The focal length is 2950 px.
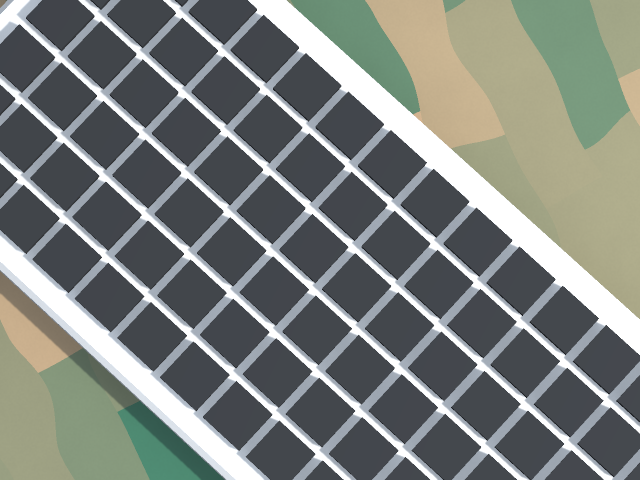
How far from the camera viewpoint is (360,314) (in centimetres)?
96.0

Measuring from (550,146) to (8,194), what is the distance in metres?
0.181

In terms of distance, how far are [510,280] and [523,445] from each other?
2.12 inches

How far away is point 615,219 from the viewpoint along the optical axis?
0.982 meters

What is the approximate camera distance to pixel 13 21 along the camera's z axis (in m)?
0.976

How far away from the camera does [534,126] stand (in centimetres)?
98.6

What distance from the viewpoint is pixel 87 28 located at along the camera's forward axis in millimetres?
976

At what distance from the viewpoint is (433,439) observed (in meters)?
0.954

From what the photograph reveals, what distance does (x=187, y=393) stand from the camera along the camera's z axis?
956 mm

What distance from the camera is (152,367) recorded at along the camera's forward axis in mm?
957

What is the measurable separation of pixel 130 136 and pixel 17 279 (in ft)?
0.196

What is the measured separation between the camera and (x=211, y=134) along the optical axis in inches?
38.11

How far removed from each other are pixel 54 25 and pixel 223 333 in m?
0.117

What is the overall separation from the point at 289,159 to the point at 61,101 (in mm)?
77

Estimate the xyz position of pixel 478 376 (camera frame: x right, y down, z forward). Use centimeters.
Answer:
(5.2, 4.4, 96.0)

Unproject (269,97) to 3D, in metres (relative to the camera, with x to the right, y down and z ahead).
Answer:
(-0.017, -0.047, 0.970)

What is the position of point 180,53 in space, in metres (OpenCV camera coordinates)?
(-0.046, -0.061, 0.972)

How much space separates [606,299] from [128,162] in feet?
0.534
